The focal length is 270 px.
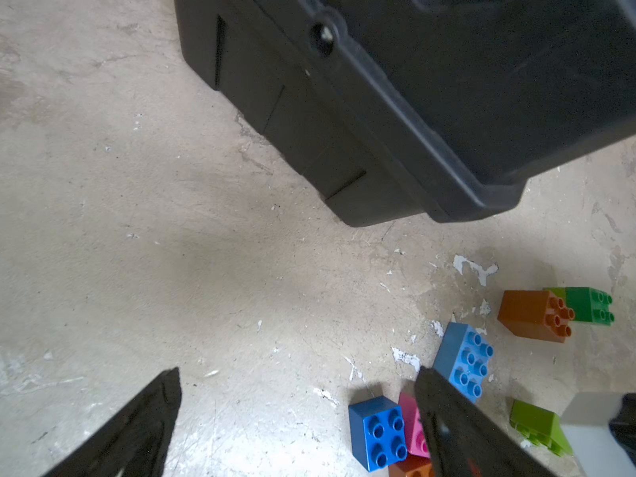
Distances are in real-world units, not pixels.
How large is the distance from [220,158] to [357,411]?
7.52 inches

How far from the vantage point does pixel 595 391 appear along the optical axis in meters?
0.323

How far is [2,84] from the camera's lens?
138mm

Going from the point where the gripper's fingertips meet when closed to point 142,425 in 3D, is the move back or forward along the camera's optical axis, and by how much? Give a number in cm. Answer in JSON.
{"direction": "back", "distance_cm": 2.4}

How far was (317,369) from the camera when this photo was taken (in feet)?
0.627

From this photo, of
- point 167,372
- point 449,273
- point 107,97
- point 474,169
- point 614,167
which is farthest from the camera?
point 614,167

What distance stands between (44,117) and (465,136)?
0.220 metres

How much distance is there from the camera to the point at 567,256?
0.345m

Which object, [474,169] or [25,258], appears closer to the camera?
[474,169]

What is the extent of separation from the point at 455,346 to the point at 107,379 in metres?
0.244

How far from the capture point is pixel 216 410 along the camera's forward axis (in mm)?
161

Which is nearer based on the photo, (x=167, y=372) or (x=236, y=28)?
(x=167, y=372)

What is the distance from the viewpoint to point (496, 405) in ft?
0.846

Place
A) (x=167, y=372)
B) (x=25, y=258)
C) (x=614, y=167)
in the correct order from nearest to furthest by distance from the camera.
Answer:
(x=167, y=372) < (x=25, y=258) < (x=614, y=167)

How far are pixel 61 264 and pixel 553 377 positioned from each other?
435 millimetres

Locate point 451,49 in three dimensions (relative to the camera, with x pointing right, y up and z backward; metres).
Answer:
(0.041, 0.056, -0.086)

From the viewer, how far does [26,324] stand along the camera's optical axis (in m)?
0.129

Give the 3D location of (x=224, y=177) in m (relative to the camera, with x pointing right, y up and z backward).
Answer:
(-0.066, 0.040, -0.183)

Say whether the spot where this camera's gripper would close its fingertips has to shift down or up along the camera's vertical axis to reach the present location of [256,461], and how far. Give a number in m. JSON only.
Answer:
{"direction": "down", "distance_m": 0.081}

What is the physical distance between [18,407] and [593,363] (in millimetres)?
511

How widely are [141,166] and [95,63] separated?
0.224ft

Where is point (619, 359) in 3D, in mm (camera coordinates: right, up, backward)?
(368, -138, -355)

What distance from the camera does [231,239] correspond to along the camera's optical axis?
17.9cm

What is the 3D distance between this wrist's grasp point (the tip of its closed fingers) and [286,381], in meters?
0.096

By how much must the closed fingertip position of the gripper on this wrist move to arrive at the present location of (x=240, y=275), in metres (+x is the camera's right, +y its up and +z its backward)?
(-0.047, 0.026, -0.082)

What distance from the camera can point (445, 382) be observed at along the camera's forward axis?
88mm

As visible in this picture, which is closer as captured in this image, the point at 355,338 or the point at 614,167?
the point at 355,338
